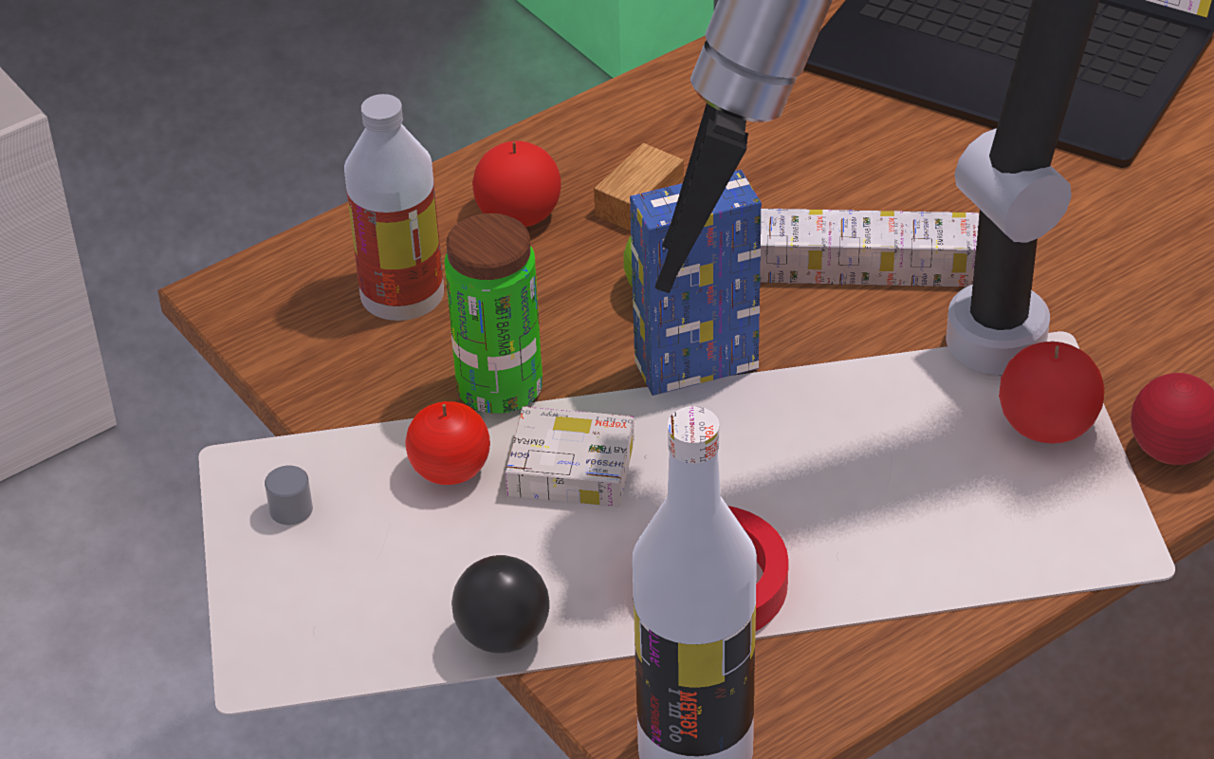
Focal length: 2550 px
(1) Which of the jar near (493, 313) and the laptop near (981, 53) is the camera farther from?
Solution: The laptop.
(2) depth from camera for the bottle near (393, 215)
Answer in m.
Solution: 1.93 metres.
(3) Where along the depth axis is point (372, 271), counting from the camera in m?
Solution: 1.97 metres.
(4) Estimate the true distance between the laptop near (981, 53) and the jar near (493, 313). Answer in m.
Solution: 0.60 metres.
(5) Please estimate how far the box near (868, 247) lies from point (730, 284). Answer in m.
Solution: 0.16 metres.
(6) What distance separates the box near (868, 247) from the camera in m?
Solution: 1.99 metres.
